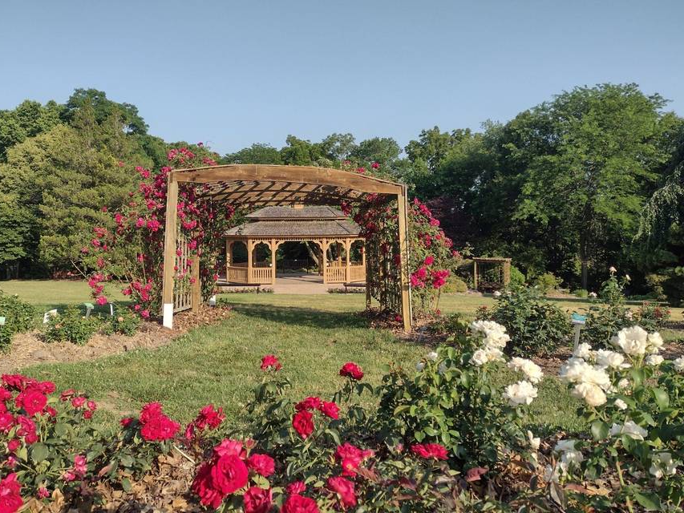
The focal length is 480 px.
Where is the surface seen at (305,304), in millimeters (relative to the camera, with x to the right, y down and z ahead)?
(-978, 1307, 12840)

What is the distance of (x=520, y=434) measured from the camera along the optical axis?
2433 mm

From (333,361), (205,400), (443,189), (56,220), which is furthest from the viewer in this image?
(443,189)

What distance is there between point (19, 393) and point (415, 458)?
75.9 inches

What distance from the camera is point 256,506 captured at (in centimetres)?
129

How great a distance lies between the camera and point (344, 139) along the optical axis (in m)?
44.8

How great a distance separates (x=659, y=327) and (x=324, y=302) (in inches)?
317

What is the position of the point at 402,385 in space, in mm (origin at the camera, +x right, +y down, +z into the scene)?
(330, 701, 2613)

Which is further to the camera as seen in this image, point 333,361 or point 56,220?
point 56,220

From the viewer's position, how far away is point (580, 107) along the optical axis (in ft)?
82.3

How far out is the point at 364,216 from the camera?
31.0 ft

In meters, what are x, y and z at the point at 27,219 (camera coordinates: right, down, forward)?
(-18.27, -2.17, 27.10)

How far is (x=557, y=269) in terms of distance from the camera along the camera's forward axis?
86.9 ft

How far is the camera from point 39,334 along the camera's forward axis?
6.33 m

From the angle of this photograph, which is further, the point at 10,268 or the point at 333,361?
the point at 10,268

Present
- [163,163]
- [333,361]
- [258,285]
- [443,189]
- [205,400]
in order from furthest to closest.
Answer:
[163,163], [443,189], [258,285], [333,361], [205,400]

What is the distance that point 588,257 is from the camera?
81.7ft

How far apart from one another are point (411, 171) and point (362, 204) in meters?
26.1

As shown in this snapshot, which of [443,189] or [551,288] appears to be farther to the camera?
[443,189]

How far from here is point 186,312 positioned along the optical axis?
29.5 feet

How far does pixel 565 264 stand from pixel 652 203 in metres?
10.6

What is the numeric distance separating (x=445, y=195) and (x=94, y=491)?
29288mm

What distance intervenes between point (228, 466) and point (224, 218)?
9.22 m
